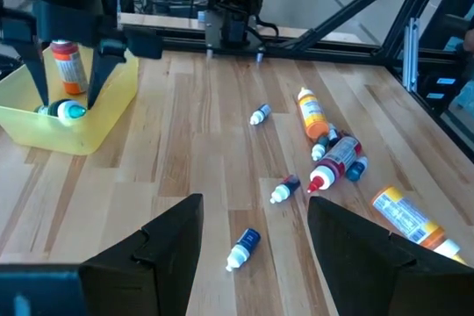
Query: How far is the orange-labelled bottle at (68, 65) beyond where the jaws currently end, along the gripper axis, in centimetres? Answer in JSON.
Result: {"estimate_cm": 33.6}
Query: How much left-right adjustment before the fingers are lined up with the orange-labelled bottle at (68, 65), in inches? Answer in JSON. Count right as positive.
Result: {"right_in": -10.1}
